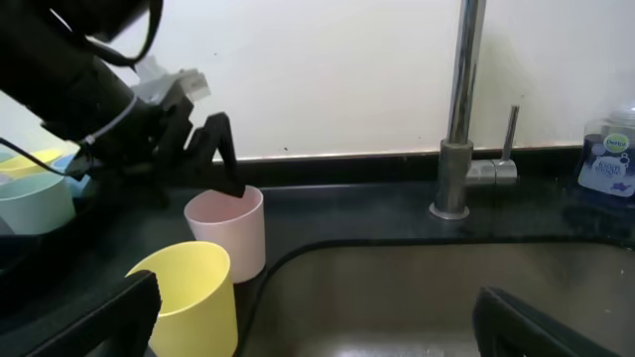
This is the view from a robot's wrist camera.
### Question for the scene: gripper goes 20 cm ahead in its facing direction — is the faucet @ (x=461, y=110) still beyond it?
yes

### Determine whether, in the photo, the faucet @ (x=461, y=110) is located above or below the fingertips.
above

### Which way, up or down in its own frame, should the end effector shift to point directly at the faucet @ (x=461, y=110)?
down

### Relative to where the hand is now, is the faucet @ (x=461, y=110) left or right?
right

